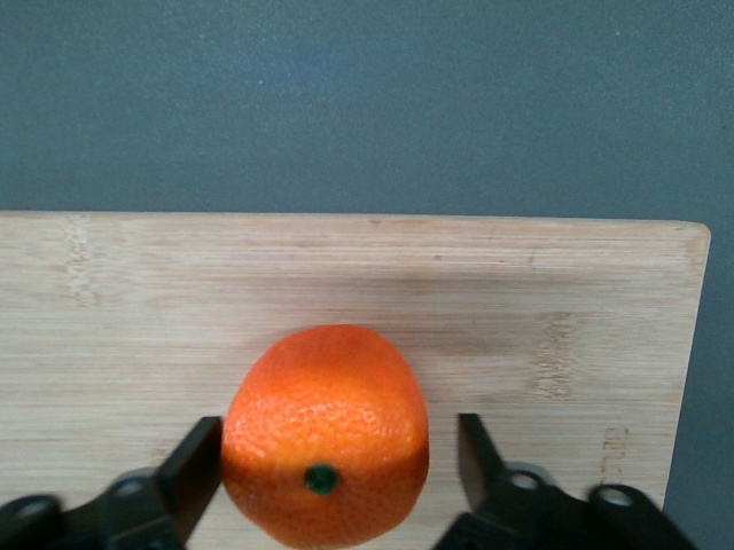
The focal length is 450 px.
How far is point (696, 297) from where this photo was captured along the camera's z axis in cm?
17.1

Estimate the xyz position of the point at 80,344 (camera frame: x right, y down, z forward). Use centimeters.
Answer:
(-11.6, 2.6, 17.6)

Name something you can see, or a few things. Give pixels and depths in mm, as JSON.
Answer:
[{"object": "wooden cutting board", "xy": [551, 297], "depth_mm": 172}, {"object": "orange", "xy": [326, 433], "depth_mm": 118}]

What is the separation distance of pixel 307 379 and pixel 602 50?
0.162 m

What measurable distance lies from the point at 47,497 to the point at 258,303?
88 millimetres

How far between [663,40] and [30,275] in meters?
0.258

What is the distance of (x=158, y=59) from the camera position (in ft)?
0.540

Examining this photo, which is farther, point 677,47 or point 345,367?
point 677,47

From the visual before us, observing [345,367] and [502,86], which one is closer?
[345,367]

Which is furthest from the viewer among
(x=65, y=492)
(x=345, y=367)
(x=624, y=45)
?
(x=65, y=492)

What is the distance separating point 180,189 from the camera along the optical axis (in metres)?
0.174

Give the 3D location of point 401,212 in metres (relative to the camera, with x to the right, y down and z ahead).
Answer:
(0.013, -0.027, 0.178)

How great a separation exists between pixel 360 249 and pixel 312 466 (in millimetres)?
81

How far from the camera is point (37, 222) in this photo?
16.6 cm

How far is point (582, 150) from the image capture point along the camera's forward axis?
17.4 cm

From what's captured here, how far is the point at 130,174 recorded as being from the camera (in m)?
0.173

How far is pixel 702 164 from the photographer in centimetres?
17.6

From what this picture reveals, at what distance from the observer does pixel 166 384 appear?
0.180m
